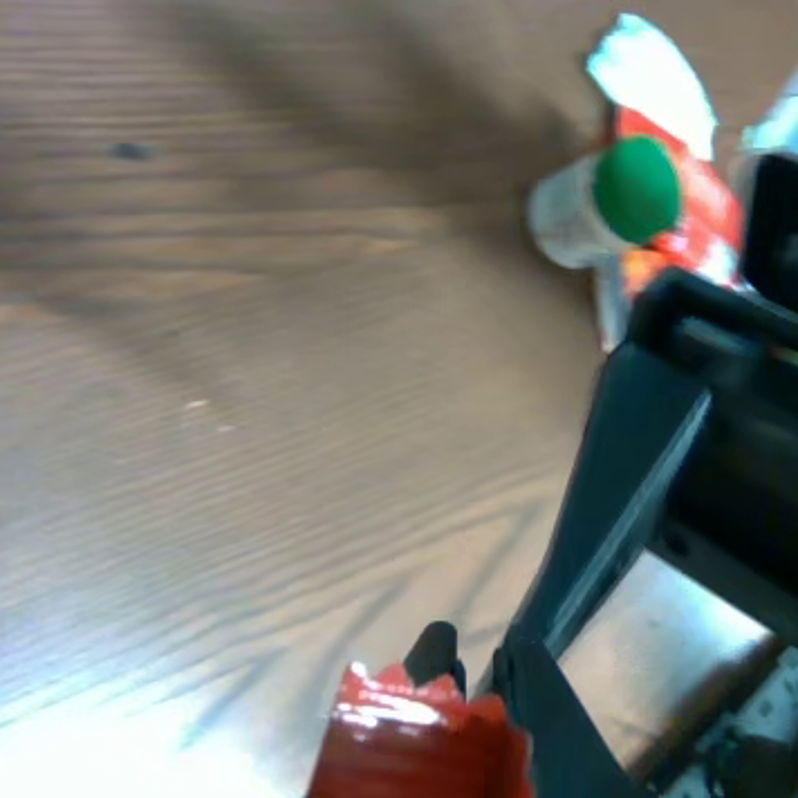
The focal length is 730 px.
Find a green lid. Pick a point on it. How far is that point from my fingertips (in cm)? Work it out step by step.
Where the fingertips would meet: pixel (463, 661), depth ≈ 9.5 cm
Green lid: pixel (637, 182), depth ≈ 45.1 cm
Forward = object depth - fingertip depth = 45.1 - 9.5 = 35.6 cm
Right of the fingertips ≈ 10.4 cm
Down from the fingertips ≈ -17.1 cm
Distance = √(forward² + right² + down²) = √(35.6² + 10.4² + (-17.1)²) = 40.8 cm
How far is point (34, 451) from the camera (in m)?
0.308
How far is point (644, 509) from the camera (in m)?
0.140
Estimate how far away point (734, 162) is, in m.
0.684
